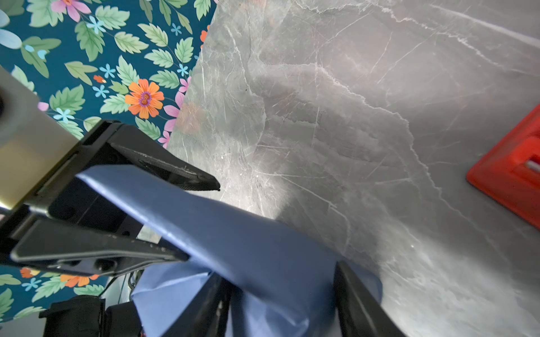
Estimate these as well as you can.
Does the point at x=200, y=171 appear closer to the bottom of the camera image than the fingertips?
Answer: No.
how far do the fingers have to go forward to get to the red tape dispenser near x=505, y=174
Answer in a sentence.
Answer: I'd say 0.8 inches.
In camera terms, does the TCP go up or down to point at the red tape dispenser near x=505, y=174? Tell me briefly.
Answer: Up, in its own frame.
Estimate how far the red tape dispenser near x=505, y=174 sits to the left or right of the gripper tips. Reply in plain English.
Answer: 4.6 inches right to line up with the red tape dispenser near x=505, y=174.
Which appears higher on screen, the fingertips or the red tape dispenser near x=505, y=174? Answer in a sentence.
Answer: The red tape dispenser near x=505, y=174 is higher in the photo.
